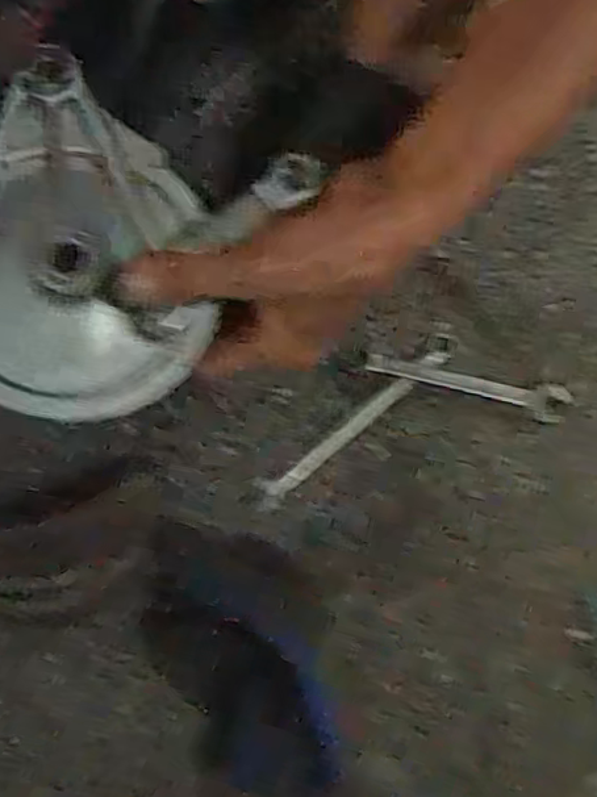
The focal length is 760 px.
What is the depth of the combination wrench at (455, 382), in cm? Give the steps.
Edges: (369, 354), (566, 404)
True span across the view ≈ 10.7 cm
Span in pixels = sqrt((566 - 369)^2 + (404 - 354)^2) = 203 px
Distance from the camera = focal length * true span / span in pixels = 760 * 10.7 / 203 = 40.1 cm
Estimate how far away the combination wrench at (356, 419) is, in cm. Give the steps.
Edges: (257, 506), (453, 338)
True span across the view ≈ 13.4 cm
Span in pixels = sqrt((453 - 257)^2 + (506 - 338)^2) = 258 px
Distance from the camera = focal length * true span / span in pixels = 760 * 13.4 / 258 = 39.5 cm
